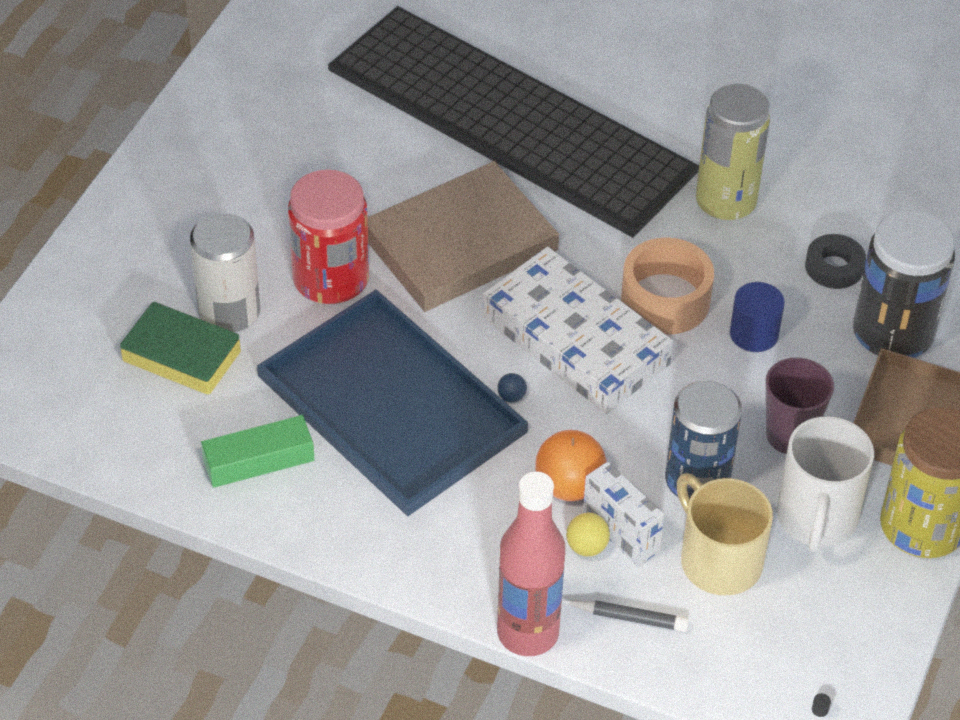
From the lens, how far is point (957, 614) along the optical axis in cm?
314.1

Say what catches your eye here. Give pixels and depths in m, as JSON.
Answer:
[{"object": "can", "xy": [225, 271], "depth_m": 2.376}, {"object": "tray", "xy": [392, 401], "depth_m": 2.396}]

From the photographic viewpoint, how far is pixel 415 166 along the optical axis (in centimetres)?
261.8

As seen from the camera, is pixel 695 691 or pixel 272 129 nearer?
pixel 695 691

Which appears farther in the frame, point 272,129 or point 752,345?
point 272,129

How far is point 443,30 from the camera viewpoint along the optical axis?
274.3cm

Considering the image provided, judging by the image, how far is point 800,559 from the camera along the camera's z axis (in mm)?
2280

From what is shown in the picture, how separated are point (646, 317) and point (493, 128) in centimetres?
32.7

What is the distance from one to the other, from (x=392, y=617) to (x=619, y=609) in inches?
8.64

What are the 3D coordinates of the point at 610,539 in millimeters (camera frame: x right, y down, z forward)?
(129, 177, 2288)

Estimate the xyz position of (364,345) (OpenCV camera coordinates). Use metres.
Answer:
(-0.122, -0.015, 2.443)

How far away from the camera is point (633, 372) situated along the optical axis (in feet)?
7.810

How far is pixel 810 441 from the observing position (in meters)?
2.285

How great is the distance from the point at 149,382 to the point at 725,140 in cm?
66.1

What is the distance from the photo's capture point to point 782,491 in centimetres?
227.9

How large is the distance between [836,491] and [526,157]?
1.960ft

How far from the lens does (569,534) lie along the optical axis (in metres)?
2.258
